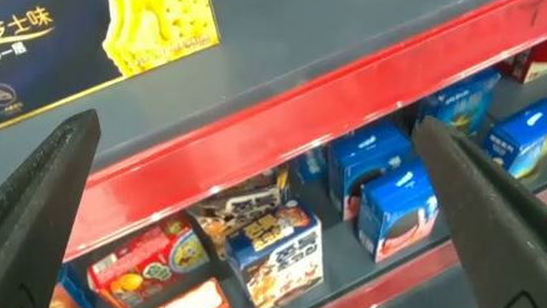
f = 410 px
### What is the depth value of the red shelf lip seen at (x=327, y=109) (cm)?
26.4

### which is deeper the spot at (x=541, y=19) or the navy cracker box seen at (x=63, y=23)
spot at (x=541, y=19)

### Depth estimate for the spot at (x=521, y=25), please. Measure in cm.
30.2

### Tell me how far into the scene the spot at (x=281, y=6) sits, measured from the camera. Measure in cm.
30.8

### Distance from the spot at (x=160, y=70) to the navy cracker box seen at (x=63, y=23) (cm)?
6.9

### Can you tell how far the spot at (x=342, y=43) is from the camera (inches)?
10.7

